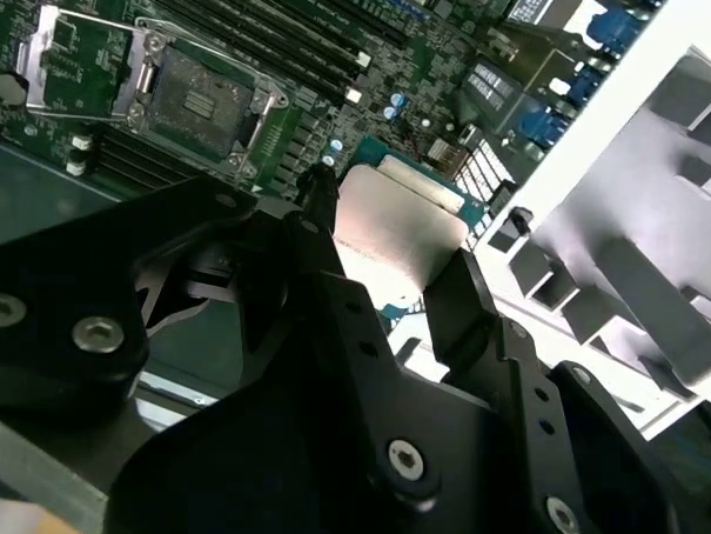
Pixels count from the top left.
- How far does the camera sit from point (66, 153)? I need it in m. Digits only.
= 0.328
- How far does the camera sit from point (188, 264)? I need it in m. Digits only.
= 0.102
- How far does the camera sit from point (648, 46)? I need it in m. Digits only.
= 0.146
